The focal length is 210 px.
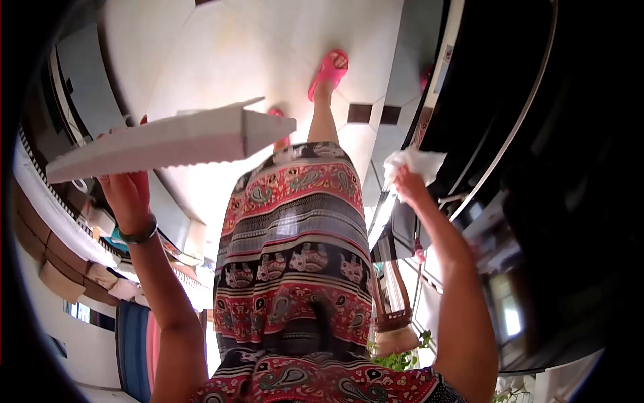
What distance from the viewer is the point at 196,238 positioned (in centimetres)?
118.1

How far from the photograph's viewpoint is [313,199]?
41.6cm

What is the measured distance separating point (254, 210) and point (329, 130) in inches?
12.48

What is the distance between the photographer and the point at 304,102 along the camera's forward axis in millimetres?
747

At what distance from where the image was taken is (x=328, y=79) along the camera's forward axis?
63.7 cm

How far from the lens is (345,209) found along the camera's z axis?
42.6cm

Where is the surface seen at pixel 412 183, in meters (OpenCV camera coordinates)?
(0.238, -0.031, 0.551)

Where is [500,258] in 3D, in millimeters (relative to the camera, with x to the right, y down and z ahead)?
(2330, 867, 1968)

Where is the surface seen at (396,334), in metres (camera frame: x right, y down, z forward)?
(0.417, 0.857, 0.995)

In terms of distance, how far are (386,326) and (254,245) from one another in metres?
1.049

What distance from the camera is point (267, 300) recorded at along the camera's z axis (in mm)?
358

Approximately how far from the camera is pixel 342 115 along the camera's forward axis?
83.0 centimetres

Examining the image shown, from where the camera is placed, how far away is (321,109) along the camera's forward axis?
64.2cm

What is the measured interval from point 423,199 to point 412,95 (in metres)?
0.474

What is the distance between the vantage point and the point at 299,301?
1.152ft

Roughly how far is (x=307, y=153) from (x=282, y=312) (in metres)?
0.367

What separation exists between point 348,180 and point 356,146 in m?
0.477
